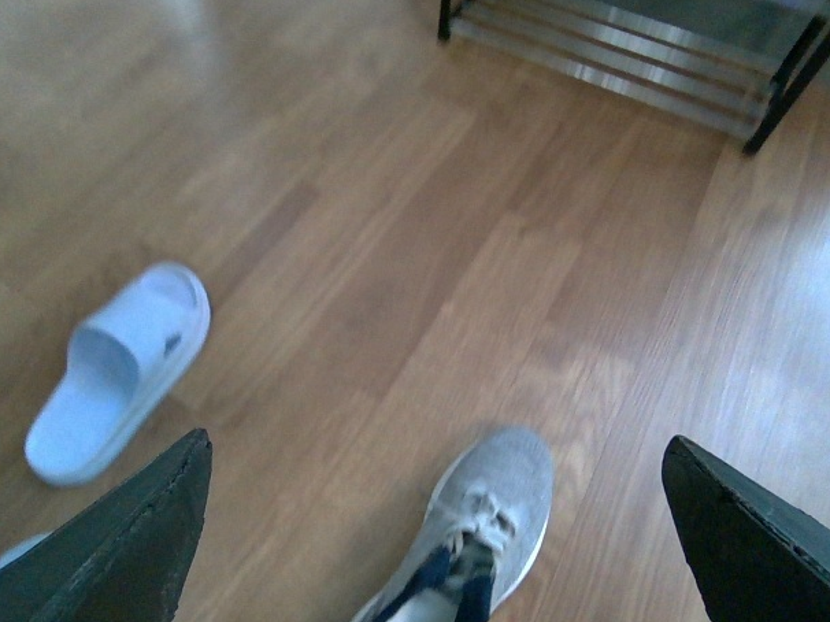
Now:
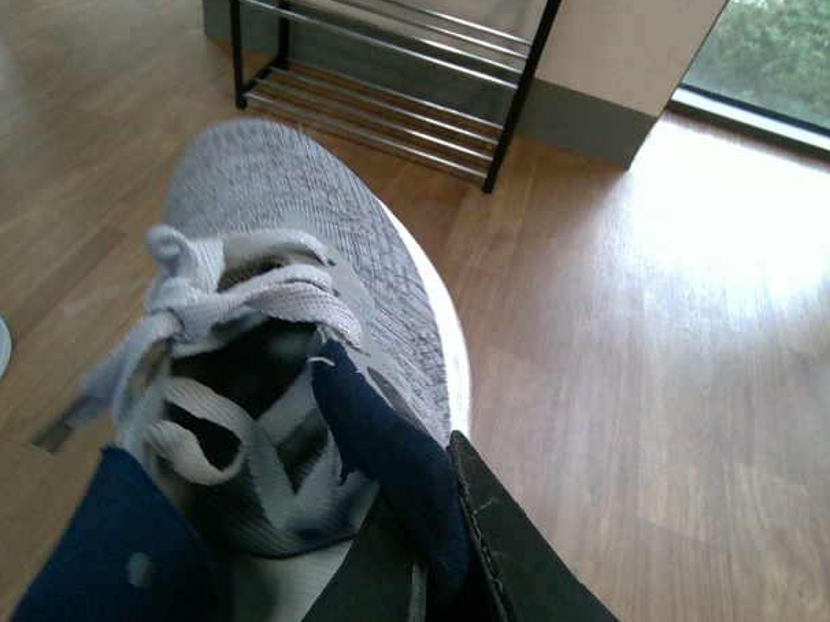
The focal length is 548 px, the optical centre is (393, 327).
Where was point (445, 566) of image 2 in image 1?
on the gripper
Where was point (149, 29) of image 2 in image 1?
out of view
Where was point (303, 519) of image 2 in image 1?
moved
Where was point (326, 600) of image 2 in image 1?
on the gripper
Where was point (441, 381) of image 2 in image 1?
moved
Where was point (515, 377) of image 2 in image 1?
[789, 411]
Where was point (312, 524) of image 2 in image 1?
moved
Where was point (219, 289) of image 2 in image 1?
moved
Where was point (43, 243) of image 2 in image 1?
[237, 197]
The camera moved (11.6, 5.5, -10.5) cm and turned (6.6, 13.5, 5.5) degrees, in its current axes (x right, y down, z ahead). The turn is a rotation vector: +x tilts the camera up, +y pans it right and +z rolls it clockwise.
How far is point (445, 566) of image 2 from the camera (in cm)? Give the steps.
In image 1: it moves with the camera, so can't triangulate
Depth by eye ≈ 6.9 cm
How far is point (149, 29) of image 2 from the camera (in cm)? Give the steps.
In image 1: out of view, so can't triangulate
Depth by eye ≈ 123.2 cm
